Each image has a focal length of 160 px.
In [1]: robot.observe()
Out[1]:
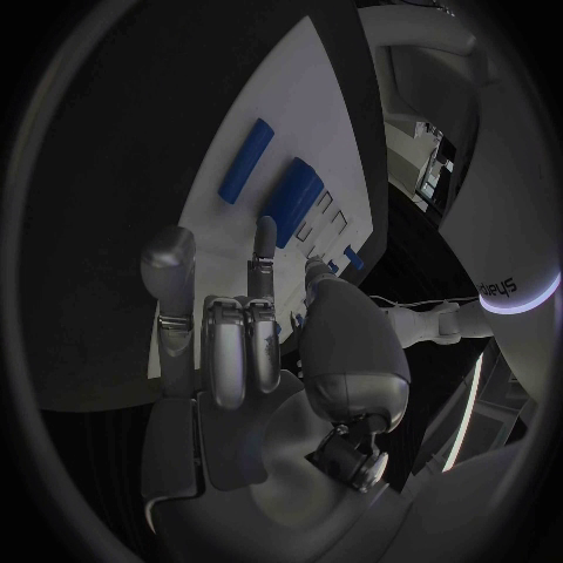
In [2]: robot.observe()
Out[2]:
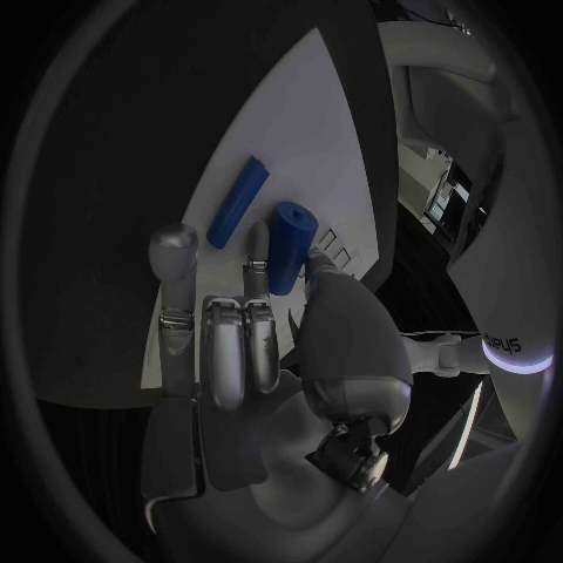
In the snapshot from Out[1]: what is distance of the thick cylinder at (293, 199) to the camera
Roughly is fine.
Maybe 12 centimeters.
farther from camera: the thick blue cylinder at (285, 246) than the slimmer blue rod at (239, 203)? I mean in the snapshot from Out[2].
yes
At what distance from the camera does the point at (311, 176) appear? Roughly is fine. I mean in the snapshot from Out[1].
Maybe 11 centimeters.
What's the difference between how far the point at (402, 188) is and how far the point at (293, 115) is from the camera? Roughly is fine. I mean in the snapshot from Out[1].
Something like 92 centimeters.
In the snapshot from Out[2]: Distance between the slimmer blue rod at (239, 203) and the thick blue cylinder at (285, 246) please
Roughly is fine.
4 centimeters or so.
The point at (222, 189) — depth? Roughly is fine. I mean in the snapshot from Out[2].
9 centimeters or so.
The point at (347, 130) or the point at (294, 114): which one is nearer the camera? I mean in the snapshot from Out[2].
The point at (294, 114) is nearer.
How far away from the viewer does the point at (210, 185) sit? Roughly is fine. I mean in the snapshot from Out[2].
8 centimeters from the camera.
